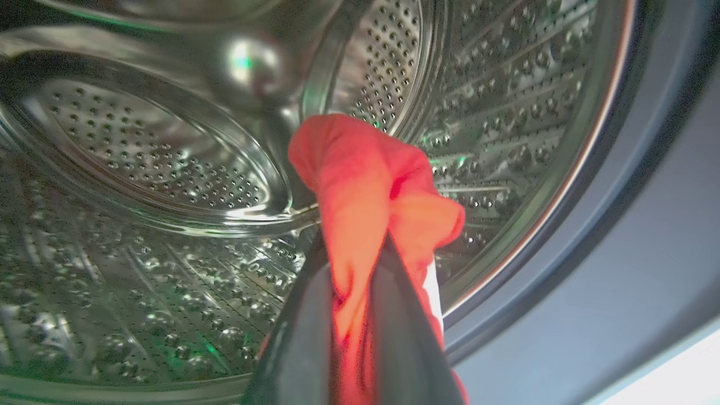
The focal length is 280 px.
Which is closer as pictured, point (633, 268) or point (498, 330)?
point (633, 268)

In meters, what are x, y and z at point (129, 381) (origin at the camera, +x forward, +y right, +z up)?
(0.155, -0.132, -0.108)

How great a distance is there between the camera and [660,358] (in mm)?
133

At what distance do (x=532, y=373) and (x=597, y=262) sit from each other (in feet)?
0.28

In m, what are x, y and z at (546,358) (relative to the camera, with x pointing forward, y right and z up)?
(0.179, 0.124, -0.108)

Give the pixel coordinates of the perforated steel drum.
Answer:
(141, 168)

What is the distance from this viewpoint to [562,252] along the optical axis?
0.19m

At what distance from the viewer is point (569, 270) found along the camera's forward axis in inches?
7.24

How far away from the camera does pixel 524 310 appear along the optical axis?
200 millimetres

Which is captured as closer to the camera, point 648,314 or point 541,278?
point 648,314

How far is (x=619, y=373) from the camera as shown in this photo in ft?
0.48

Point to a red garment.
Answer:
[360, 168]

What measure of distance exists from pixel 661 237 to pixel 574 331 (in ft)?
0.25

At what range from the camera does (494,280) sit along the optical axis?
0.762ft

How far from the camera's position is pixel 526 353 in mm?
187

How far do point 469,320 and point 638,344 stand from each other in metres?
0.11

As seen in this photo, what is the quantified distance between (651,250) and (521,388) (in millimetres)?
118

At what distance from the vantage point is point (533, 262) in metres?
0.21
